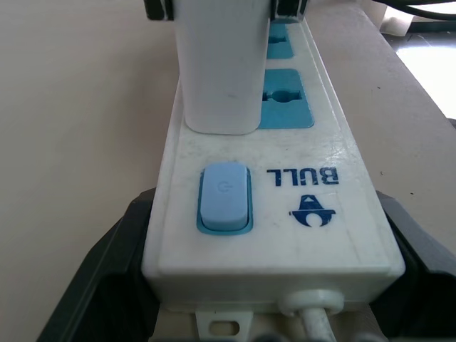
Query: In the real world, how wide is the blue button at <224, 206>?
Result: 1 cm
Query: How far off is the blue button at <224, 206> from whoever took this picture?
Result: 7 cm
